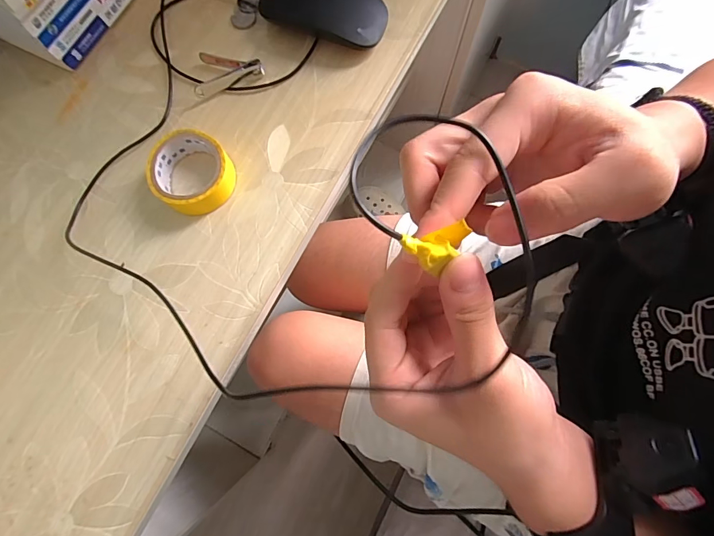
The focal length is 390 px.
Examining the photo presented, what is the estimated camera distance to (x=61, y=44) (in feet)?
1.044

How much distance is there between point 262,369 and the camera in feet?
1.367

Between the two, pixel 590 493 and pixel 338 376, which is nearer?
pixel 590 493

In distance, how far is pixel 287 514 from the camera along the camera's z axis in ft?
2.972

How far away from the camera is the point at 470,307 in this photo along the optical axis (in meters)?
0.171

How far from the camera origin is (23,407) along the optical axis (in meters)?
0.276

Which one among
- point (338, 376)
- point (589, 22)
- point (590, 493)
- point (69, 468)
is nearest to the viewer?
point (590, 493)

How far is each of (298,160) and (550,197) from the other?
216 millimetres

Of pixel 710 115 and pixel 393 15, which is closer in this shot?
pixel 710 115

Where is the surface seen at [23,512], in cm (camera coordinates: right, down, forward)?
(-22.0, 16.2, 26.0)

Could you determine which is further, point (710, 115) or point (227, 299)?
point (227, 299)

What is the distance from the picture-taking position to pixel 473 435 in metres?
0.178

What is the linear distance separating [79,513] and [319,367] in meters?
0.211

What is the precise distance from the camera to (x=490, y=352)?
0.538ft

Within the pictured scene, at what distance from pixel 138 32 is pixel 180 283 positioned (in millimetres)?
238

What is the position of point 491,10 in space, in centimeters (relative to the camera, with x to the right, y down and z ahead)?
(35.6, -68.1, 102.7)

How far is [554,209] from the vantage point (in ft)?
0.495

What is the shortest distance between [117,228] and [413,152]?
0.248m

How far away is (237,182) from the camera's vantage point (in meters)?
0.312

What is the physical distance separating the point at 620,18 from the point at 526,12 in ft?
1.374

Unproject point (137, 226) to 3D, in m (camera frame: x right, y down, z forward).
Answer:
(-0.171, -0.032, 0.305)

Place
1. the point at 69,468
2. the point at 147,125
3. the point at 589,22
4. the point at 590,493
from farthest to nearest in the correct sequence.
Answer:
the point at 589,22
the point at 147,125
the point at 69,468
the point at 590,493

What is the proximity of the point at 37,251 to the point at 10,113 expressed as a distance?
131 millimetres
